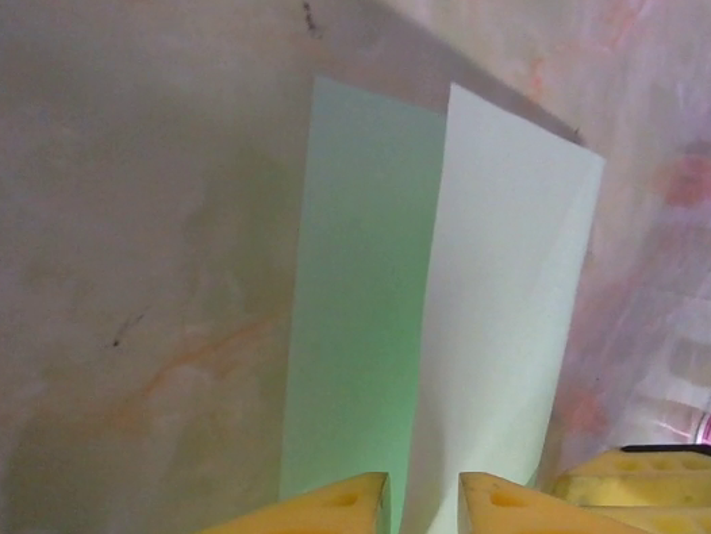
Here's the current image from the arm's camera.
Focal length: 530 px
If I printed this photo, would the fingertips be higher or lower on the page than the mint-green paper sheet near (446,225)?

lower

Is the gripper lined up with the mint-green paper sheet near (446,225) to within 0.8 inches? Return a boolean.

false

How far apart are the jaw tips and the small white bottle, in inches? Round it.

9

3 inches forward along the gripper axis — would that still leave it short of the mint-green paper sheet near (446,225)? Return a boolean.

false

